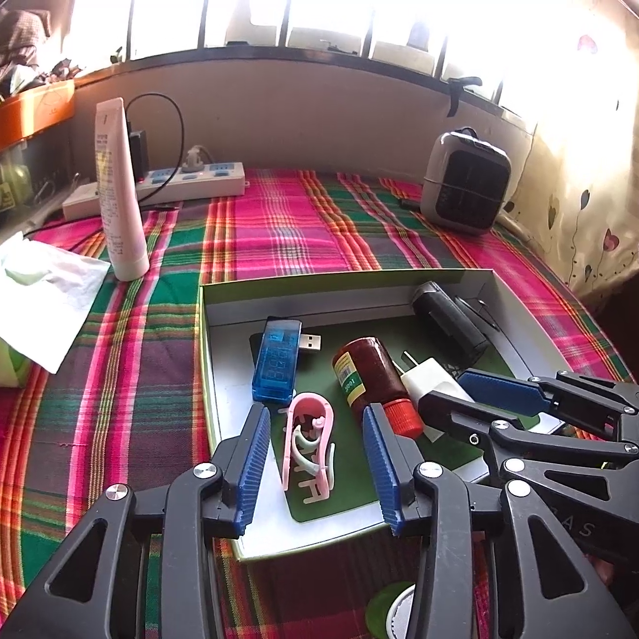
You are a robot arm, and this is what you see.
To get to the blue USB meter in this view, which way must the red cap at pixel (x=403, y=418) slide, left or right?
Answer: Left.
Is the blue USB meter narrow enough for a 0.3 in grip? Reply YES or NO.
Answer: NO.
The pink clip at pixel (x=310, y=404) needs to end up where the blue USB meter at pixel (x=275, y=369) is; how far left/right, up/down and forward/back should it go by the camera's axes?
Answer: Left: 0.7 in / up: 0.6 in / forward: 0.5 in.
